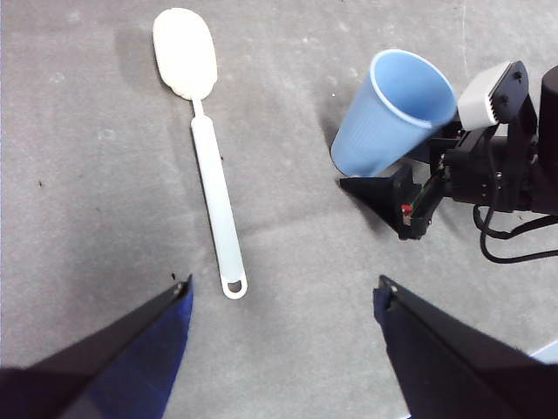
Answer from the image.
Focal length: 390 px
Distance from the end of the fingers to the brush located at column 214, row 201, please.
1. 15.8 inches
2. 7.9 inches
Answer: 2. 7.9 inches
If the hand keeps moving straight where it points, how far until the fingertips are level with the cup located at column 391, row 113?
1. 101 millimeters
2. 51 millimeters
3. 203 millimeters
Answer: 3. 203 millimeters
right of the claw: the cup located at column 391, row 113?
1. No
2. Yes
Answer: 2. Yes
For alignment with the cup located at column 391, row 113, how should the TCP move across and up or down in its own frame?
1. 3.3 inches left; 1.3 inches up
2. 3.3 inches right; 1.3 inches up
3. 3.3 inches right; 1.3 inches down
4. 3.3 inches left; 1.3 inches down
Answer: 2. 3.3 inches right; 1.3 inches up
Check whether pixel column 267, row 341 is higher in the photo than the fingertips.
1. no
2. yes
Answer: 1. no
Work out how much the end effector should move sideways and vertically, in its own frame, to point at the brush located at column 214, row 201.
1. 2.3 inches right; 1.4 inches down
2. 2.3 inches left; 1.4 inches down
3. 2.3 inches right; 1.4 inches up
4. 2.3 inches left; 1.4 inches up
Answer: 2. 2.3 inches left; 1.4 inches down
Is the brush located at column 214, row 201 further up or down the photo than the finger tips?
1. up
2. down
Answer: 1. up
